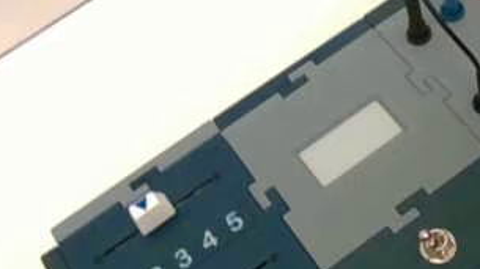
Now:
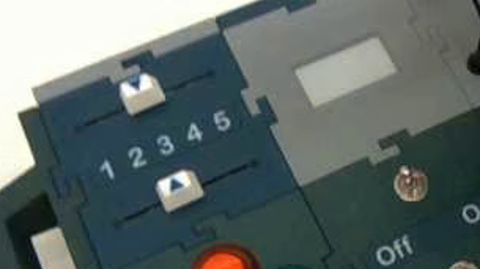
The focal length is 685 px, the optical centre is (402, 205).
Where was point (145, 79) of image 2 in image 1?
[151, 196]
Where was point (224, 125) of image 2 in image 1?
[237, 225]
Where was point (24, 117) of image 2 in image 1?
[46, 259]
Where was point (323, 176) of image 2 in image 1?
[345, 257]
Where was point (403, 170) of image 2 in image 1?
[425, 233]
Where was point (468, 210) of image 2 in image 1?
out of view
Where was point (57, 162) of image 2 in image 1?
out of view
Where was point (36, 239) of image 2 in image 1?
out of view
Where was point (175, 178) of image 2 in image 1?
out of view
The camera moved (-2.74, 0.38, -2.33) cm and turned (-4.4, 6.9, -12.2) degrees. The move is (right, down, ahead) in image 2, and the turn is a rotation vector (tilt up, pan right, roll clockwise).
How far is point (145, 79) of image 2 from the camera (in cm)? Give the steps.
In image 1: (151, 196)
Lens distortion: small
Without the rotation = (151, 196) rotated by (4.4, -6.9, 12.2) degrees = (65, 76)
Disparity in x = 65 - 145 = -80 px
Pixels from centre = 65 - 402 = -337 px
Depth = (focal length * move right - pixels from centre * move ahead) / disparity = (685 * (-2.74) - (-337) * (-2.33)) / (-80) = (-1876.9 - 785.21) / (-80) = -2662.11 / (-80) = 33.3 cm
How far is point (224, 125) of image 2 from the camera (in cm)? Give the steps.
In image 1: (237, 225)
Lens distortion: small
Without the rotation = (237, 225) rotated by (4.4, -6.9, 12.2) degrees = (152, 127)
Disparity in x = 152 - 224 = -72 px
Pixels from centre = 152 - 402 = -250 px
Depth = (focal length * move right - pixels from centre * move ahead) / disparity = (685 * (-2.74) - (-250) * (-2.33)) / (-72) = (-1876.9 - 582.5) / (-72) = -2459.4 / (-72) = 34.2 cm
